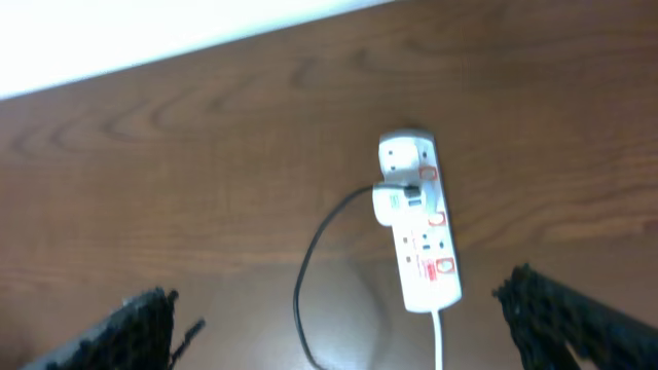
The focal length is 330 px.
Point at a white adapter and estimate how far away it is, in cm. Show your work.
Location: (409, 210)
Opposite edges: (396, 253), (453, 243)
Apparent size = sqrt((453 - 396)**2 + (253 - 243)**2) = 58 px
True size ~ 6.7 cm
Depth = focal length * true size / apparent size = 330 * 6.7 / 58 = 38.1 cm
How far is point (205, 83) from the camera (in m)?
0.53
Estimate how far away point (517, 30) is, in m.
0.43
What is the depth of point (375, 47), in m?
0.47
